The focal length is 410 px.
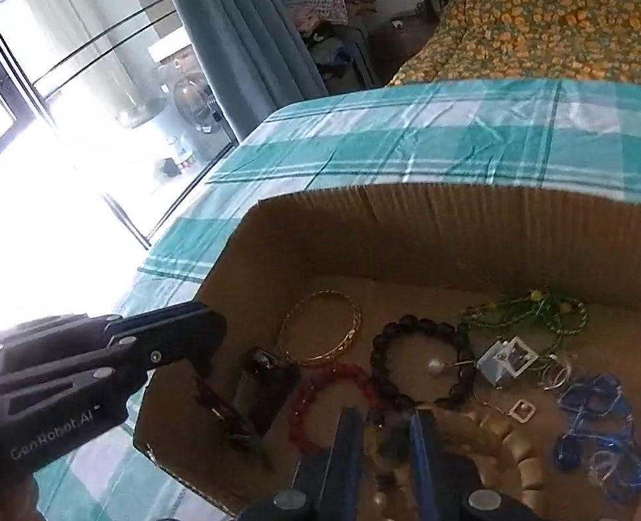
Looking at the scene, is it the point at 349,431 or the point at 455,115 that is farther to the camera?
the point at 455,115

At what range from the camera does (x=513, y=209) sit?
8.08 inches

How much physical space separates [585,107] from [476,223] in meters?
0.311

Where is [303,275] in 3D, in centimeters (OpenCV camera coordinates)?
(-1.4, 1.3, 34.1)

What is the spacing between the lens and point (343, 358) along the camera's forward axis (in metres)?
0.280

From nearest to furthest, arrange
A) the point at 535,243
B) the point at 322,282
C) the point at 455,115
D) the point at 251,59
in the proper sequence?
the point at 535,243 < the point at 322,282 < the point at 455,115 < the point at 251,59

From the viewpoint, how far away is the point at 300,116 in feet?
2.161

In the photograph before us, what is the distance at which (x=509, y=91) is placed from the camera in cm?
46.1

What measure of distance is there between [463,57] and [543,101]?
1109 mm

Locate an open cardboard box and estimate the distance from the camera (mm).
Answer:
(455, 223), 234 mm

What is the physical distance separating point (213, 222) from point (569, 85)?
49.7 centimetres

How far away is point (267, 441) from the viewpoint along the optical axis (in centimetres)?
25.6

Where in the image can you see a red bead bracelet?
[316,391]

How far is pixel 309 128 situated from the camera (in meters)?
0.599

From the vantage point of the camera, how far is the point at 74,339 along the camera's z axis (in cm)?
16.9

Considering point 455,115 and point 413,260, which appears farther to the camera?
point 455,115

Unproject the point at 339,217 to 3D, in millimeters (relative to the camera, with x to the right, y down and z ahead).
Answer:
(13, -29, 277)

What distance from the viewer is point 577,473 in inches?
6.30

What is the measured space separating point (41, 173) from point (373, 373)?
8.419 ft
